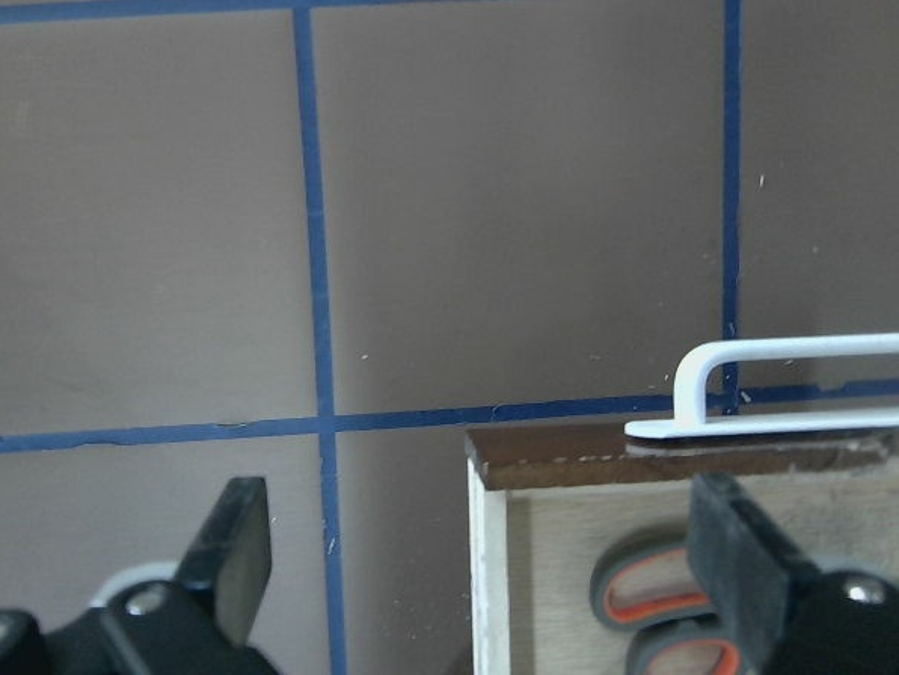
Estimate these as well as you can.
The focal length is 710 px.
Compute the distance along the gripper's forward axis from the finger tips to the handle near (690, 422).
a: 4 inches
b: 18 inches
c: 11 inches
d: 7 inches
a: 4 inches
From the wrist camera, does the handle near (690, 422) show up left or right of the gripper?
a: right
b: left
a: right
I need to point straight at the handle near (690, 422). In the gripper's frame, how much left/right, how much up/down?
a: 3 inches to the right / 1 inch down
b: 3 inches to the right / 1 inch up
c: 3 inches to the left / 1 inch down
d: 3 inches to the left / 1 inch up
a: 3 inches to the right / 1 inch down
